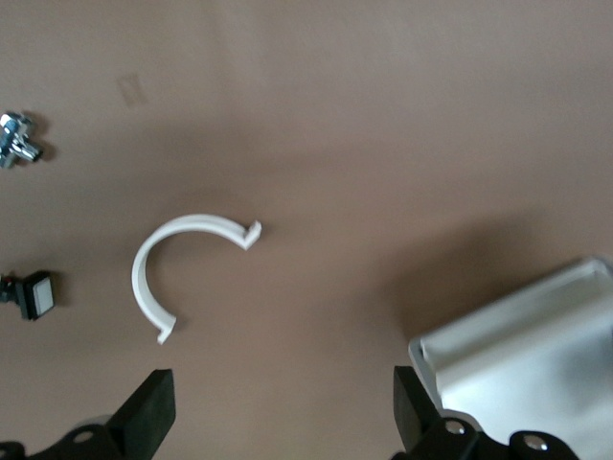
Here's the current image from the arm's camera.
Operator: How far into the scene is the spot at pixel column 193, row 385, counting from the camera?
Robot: 20.5 in
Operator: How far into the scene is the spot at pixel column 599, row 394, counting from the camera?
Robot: 15.3 in
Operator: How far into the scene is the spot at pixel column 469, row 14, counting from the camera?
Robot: 14.6 in
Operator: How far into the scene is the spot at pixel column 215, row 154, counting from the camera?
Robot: 15.9 in
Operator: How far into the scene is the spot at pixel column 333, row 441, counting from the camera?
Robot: 23.0 in
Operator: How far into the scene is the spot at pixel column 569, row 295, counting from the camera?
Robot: 18.6 in
